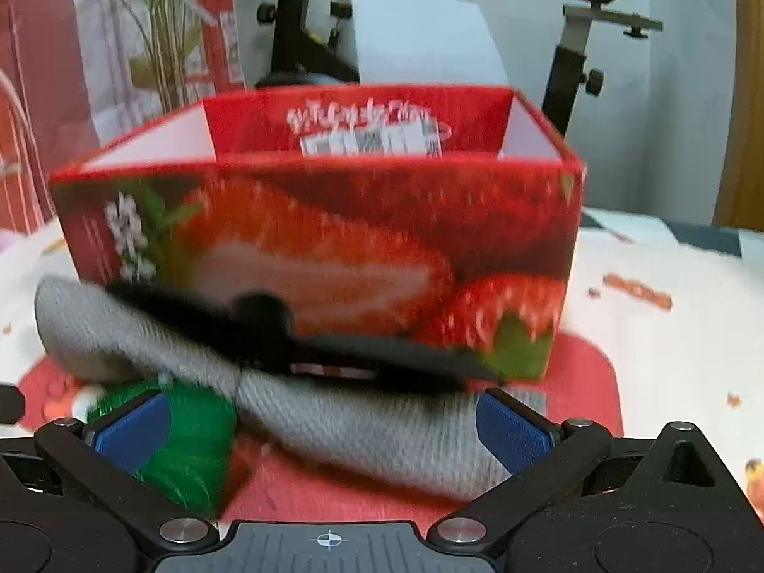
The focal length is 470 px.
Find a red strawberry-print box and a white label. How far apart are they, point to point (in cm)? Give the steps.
Red strawberry-print box: pixel (417, 212), depth ≈ 21.0 cm
White label: pixel (403, 137), depth ≈ 40.7 cm
Difference in the image plane ≈ 10.2 cm
Depth difference = 40.7 - 21.0 = 19.7 cm
Distance = sqrt(difference in the image plane^2 + depth difference^2) = sqrt(10.2^2 + 19.7^2) = 22.2 cm
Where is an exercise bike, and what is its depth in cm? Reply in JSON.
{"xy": [301, 60], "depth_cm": 94.5}
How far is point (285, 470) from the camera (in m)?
0.22
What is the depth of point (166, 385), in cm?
21.1
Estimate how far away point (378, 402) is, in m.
0.21
